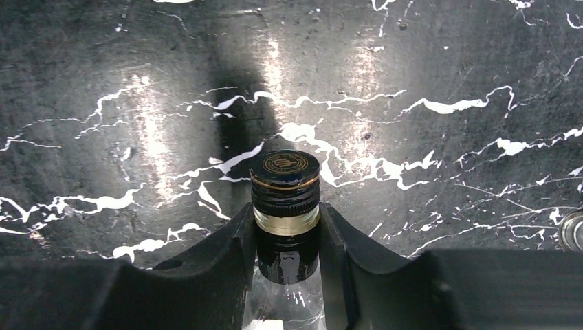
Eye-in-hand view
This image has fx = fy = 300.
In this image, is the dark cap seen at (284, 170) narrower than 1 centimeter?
No.
